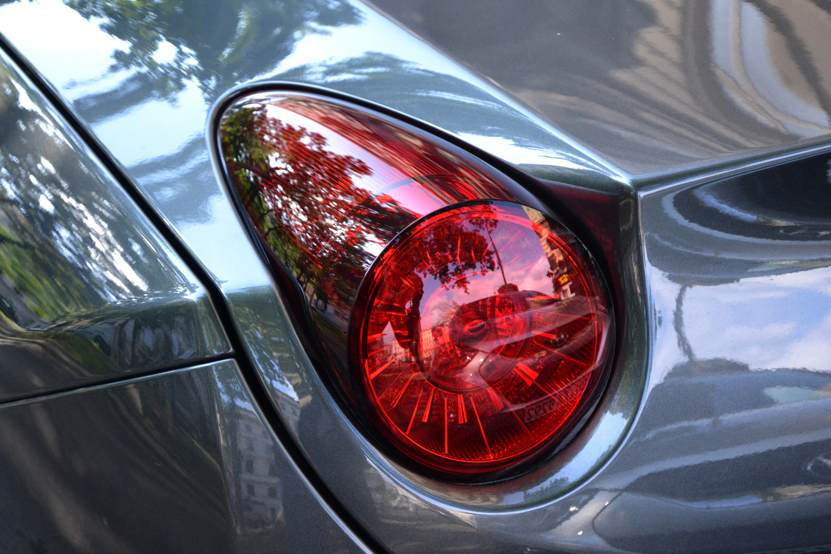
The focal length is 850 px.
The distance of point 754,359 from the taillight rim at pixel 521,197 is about 16.6 cm.
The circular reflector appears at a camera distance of 47.8 cm.
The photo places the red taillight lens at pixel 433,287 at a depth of 47.3 cm.
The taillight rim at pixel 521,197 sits 50.4 cm from the camera.
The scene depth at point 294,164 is 50.6 cm.
